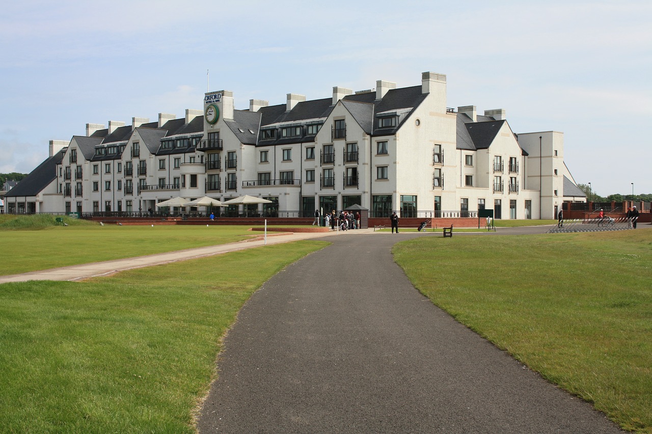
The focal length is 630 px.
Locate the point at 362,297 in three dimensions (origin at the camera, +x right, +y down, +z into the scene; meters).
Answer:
(0.94, 2.05, 16.08)

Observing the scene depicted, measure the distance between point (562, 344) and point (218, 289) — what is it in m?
9.53

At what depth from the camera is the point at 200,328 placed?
37.5ft

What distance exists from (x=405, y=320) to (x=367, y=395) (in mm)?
5051

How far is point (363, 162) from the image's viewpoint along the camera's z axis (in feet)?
241

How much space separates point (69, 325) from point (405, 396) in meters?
5.93

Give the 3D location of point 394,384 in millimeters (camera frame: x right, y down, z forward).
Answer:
(887, 2185, 8227)

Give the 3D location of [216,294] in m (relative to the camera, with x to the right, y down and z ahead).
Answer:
(-2.76, 1.96, 15.95)

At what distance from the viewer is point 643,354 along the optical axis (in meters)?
9.43

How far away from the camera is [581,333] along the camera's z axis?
11078mm

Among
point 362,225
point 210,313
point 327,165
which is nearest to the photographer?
point 210,313

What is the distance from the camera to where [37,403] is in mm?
6902

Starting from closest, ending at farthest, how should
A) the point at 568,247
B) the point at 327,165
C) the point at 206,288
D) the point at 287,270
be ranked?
the point at 206,288 → the point at 287,270 → the point at 568,247 → the point at 327,165

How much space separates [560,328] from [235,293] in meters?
8.21

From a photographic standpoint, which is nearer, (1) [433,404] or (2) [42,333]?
(1) [433,404]

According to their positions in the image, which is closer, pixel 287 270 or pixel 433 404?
pixel 433 404

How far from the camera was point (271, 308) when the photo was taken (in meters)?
14.1

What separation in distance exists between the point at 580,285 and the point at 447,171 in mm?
60019

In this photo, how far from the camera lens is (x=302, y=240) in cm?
4169

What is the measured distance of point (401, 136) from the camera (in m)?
71.9

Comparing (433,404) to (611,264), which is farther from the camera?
(611,264)

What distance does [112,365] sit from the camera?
8469 mm

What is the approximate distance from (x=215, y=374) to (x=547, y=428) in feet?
14.3
